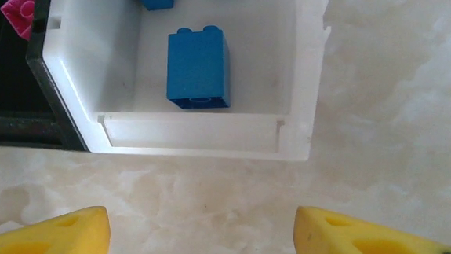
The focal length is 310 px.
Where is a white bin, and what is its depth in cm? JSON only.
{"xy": [104, 49], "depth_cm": 17.7}
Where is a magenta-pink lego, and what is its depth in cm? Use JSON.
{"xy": [17, 9], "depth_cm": 22.2}
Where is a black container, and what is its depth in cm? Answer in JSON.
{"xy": [5, 101], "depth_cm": 23.2}
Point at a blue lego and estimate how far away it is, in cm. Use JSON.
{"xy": [198, 54], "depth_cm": 17.1}
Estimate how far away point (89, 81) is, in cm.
16.3
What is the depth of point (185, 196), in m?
0.192
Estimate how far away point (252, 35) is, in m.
0.203
